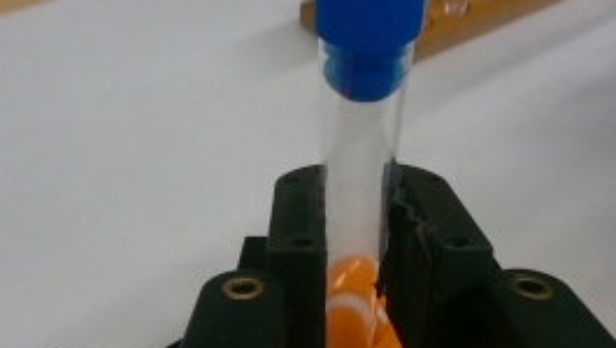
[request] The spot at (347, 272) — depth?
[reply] Approx. 0.093 m
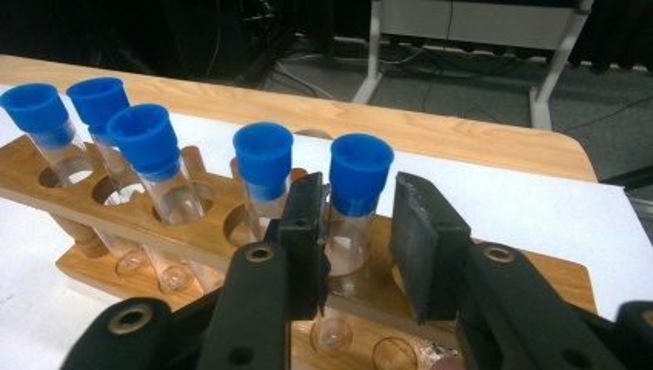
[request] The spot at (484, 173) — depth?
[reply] Approx. 0.263 m
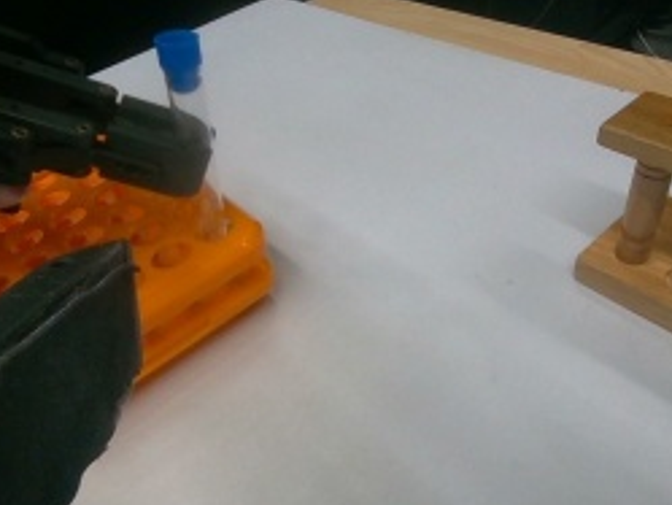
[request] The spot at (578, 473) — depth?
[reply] Approx. 0.210 m
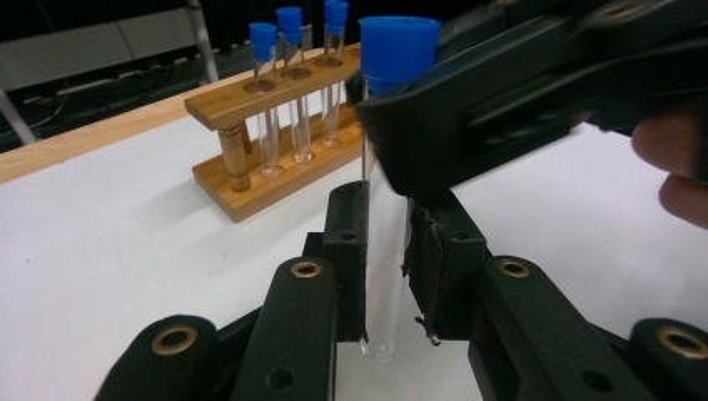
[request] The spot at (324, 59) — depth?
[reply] Approx. 0.280 m
